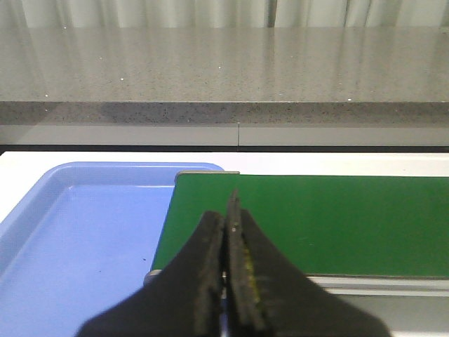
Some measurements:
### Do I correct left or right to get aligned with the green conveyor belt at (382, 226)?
right

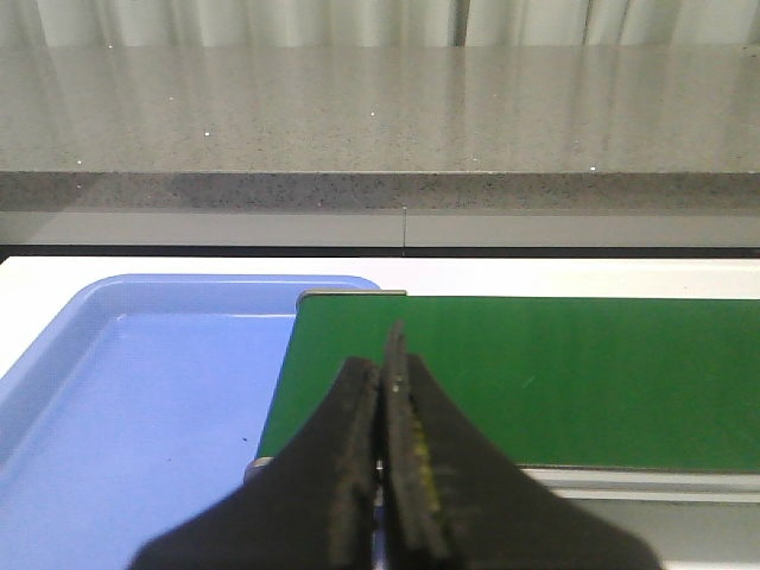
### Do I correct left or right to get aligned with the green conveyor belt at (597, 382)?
right

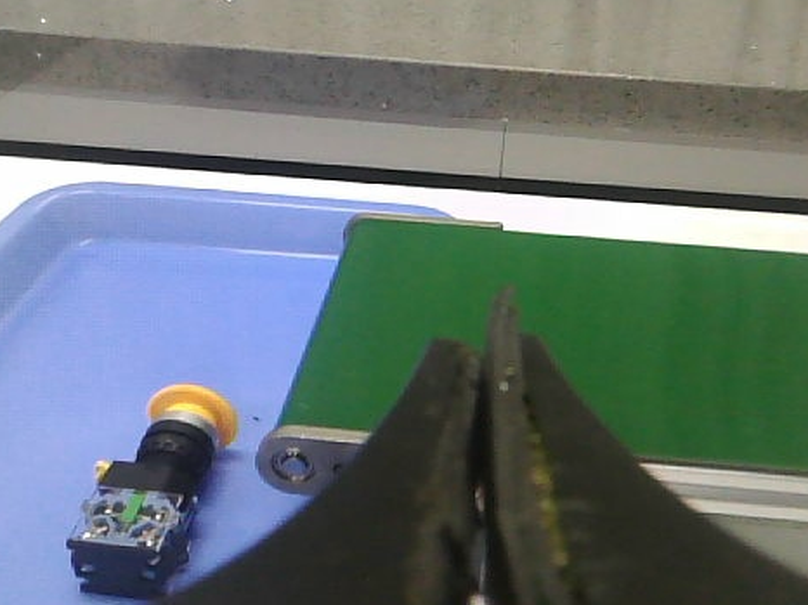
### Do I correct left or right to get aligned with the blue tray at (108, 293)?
left

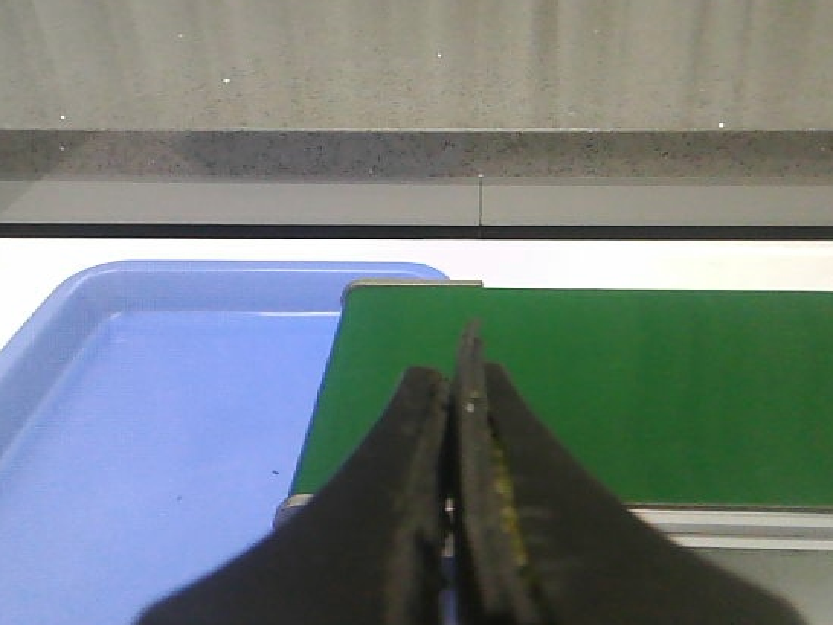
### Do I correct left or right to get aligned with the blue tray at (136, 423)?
left

